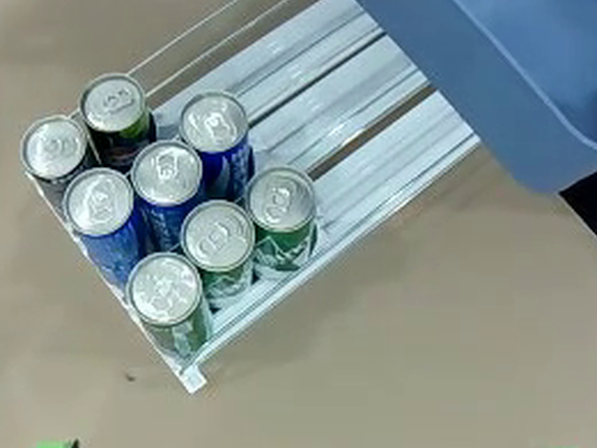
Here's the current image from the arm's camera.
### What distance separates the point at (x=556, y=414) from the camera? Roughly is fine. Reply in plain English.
That's 683 millimetres.

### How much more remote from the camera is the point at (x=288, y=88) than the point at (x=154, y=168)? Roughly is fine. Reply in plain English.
Close to 180 millimetres.

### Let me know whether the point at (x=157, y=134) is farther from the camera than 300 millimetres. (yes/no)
yes

